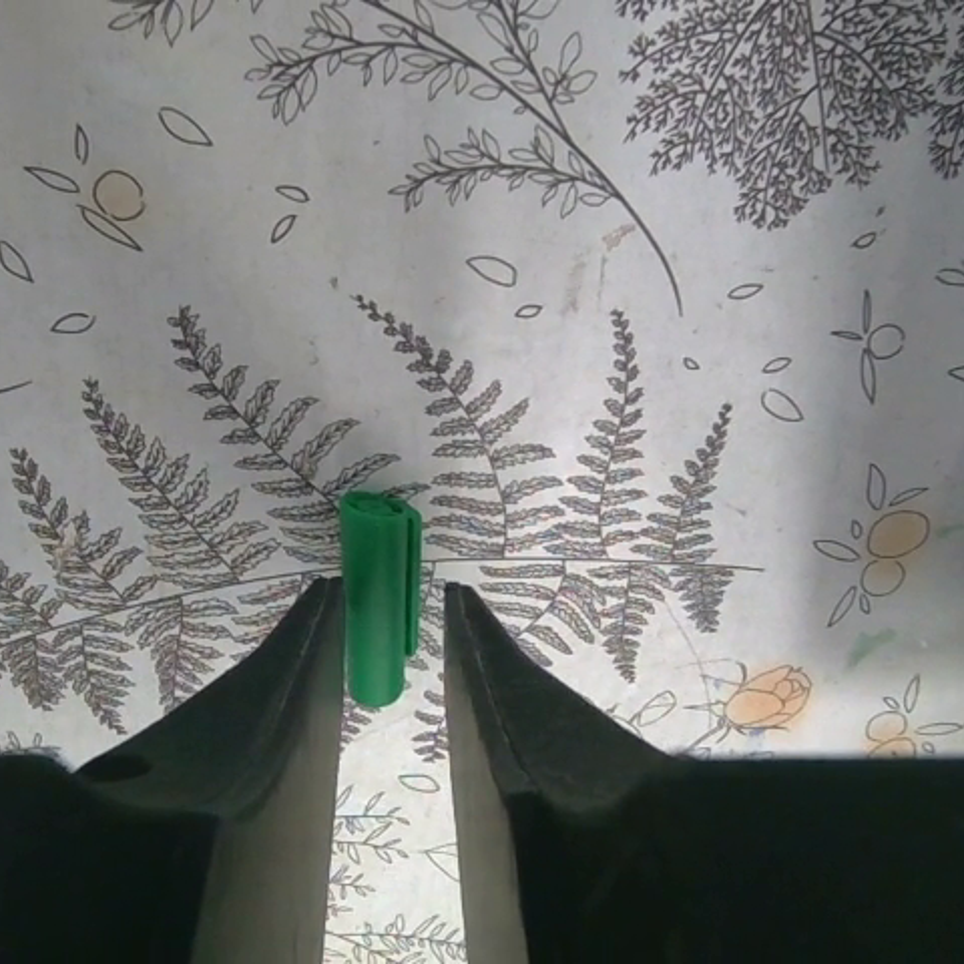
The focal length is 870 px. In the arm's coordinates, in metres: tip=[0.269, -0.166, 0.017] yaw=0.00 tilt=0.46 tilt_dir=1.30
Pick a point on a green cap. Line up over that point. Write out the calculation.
Green cap: at (378, 521)
Going straight down, the gripper lands at: (395, 591)
Gap right in the picture ≈ -0.003 m
Gap up in the picture ≈ 0.014 m
Picture right, in the arm's axes = (cos(yaw), sin(yaw)) = (cos(0.00), sin(0.00)) = (1.000, 0.000)
Picture up, in the arm's axes = (-sin(yaw), cos(yaw)) = (0.000, 1.000)
Move = gap right × picture right + gap up × picture up = -0.003 × (1.000, 0.000) + 0.014 × (0.000, 1.000) = (-0.003, 0.014) m
Goal = tip + move = (0.269, -0.166) + (-0.003, 0.014) = (0.266, -0.152) m
Distance to move = √((-0.003)² + 0.014²) = 0.014 m
Already lined up (within 0.02 m)? 0.014 < 0.02, so yes
